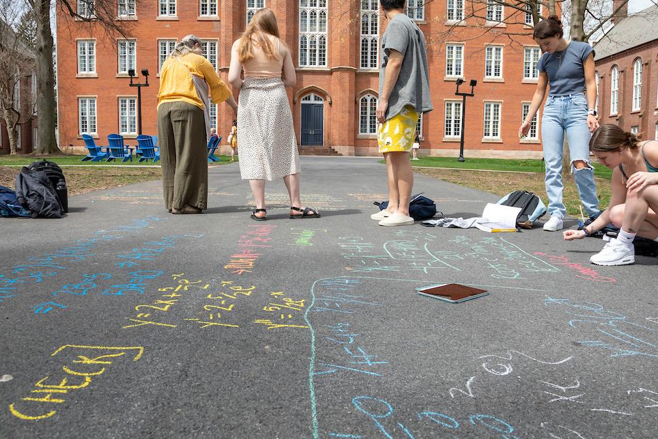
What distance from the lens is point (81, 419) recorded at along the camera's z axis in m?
1.80

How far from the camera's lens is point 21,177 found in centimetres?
649

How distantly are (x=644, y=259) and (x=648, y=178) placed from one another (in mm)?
913

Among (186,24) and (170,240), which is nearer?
(170,240)

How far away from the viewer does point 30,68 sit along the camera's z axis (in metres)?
42.6

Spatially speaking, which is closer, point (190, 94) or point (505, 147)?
point (190, 94)

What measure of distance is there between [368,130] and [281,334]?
3996 cm

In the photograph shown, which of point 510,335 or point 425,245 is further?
point 425,245

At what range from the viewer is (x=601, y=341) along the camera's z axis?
2697mm

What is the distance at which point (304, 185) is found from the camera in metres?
12.1

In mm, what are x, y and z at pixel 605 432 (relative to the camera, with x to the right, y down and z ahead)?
(832, 642, 1822)

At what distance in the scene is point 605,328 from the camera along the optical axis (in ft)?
9.48

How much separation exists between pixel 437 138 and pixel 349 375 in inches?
1638

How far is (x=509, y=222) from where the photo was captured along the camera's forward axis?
20.1ft

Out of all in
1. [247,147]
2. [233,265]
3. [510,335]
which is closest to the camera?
[510,335]

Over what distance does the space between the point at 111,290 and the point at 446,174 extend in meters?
14.1

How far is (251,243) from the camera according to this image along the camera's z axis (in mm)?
5058

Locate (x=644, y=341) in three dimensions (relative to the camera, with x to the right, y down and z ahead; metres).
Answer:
(1.42, 0.55, 2.72)

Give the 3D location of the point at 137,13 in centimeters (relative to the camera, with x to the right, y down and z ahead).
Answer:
(-1333, -1435, 4156)

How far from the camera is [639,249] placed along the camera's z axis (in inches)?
190

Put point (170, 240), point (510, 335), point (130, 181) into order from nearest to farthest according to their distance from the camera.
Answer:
point (510, 335) → point (170, 240) → point (130, 181)

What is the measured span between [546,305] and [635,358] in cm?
81

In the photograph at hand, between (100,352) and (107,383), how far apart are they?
1.09 feet
